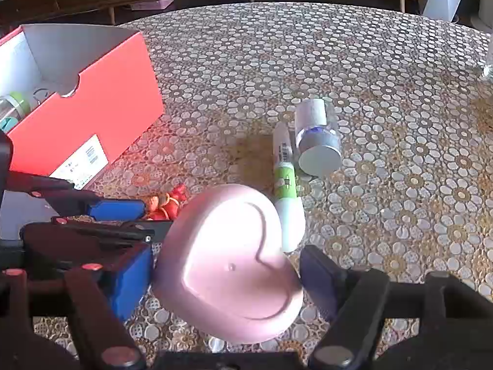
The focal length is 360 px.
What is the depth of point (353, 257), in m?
0.264
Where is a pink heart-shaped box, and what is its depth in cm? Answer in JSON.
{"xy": [232, 248], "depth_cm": 12.9}
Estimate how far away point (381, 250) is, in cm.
26.4
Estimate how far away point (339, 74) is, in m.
0.436
